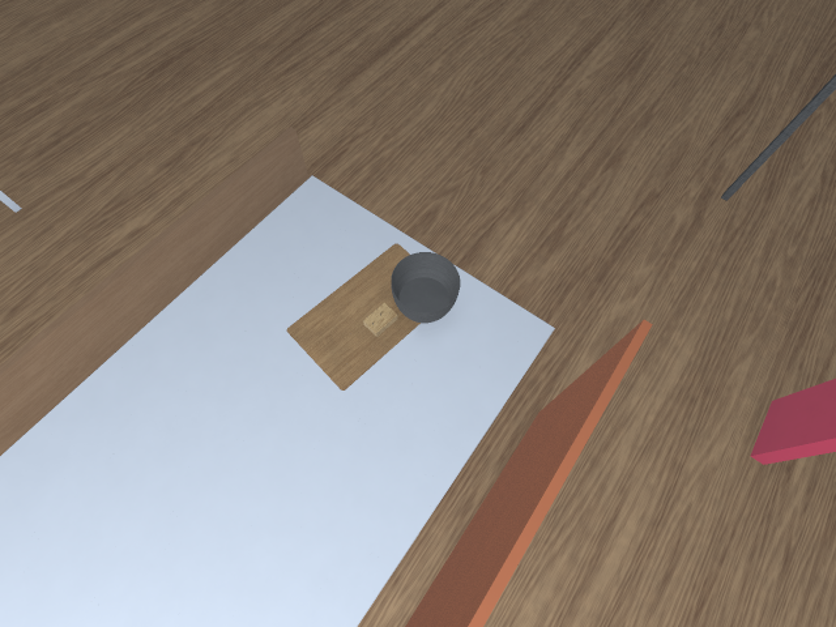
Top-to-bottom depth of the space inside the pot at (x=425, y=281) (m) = 0.098
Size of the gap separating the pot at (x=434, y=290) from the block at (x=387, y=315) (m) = 0.012
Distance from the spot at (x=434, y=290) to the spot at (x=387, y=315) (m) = 0.149
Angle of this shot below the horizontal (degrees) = 64
